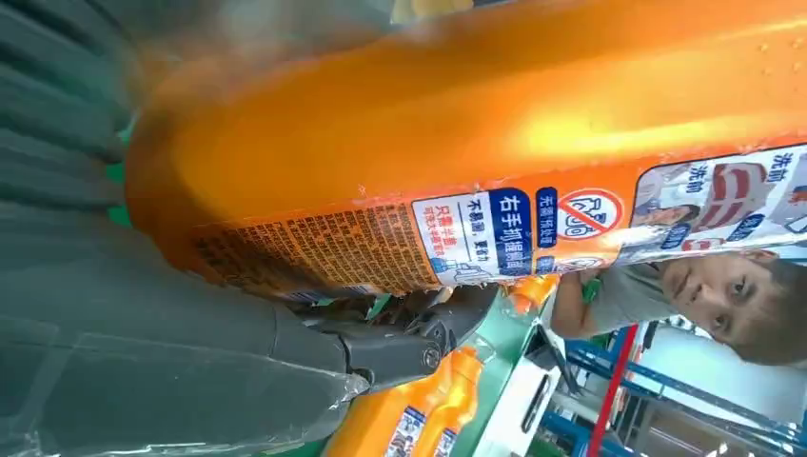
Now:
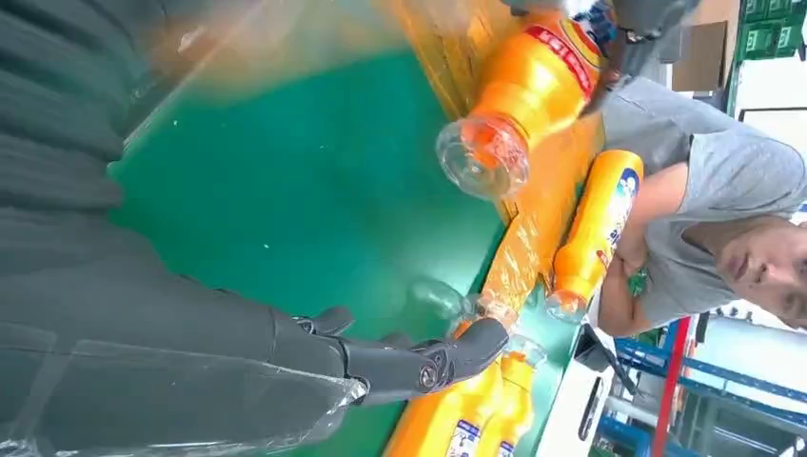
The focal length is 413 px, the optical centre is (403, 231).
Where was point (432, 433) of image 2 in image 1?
[381, 417]
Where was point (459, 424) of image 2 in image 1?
[406, 409]
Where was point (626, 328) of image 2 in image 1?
[576, 331]
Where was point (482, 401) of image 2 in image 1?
[431, 390]
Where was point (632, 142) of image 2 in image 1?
hidden
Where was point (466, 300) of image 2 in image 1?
hidden
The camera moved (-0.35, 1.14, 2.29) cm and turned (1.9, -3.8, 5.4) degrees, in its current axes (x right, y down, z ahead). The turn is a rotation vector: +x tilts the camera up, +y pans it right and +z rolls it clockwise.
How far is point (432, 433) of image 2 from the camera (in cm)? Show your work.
In image 1: (381, 417)
Lens distortion: small
Without the rotation = (381, 417) rotated by (-1.9, 3.8, -5.4) degrees = (427, 434)
Shift in x = 427 - 432 = -5 px, too small to triangulate
Depth ≈ 34.6 cm
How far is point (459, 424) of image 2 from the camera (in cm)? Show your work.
In image 1: (406, 409)
Lens distortion: small
Without the rotation = (406, 409) rotated by (-1.9, 3.8, -5.4) degrees = (451, 424)
Shift in x = 451 - 459 = -8 px, too small to triangulate
Depth ≈ 36.0 cm
